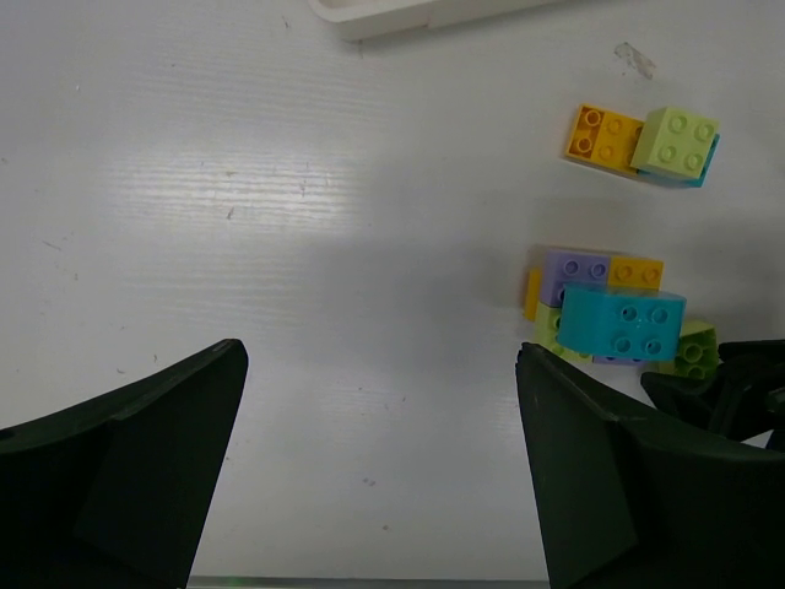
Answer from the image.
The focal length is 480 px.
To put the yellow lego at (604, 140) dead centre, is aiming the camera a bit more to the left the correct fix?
No
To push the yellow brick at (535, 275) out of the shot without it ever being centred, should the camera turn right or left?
Left
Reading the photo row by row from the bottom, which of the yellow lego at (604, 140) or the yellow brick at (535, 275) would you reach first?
The yellow brick
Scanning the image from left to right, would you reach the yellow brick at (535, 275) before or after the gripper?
After
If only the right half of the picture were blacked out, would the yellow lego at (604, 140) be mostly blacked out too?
Yes
